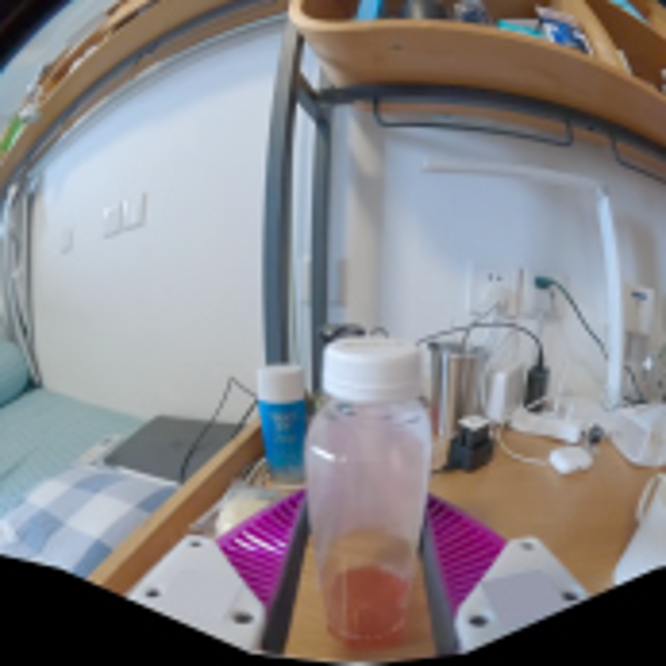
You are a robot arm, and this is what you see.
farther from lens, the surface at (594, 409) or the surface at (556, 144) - The surface at (594, 409).
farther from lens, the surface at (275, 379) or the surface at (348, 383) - The surface at (275, 379).
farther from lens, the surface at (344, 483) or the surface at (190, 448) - The surface at (190, 448).
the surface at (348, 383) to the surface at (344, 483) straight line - 4 cm.
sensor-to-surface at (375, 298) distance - 56 cm.
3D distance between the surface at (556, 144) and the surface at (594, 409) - 42 cm.
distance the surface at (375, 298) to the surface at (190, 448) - 42 cm.
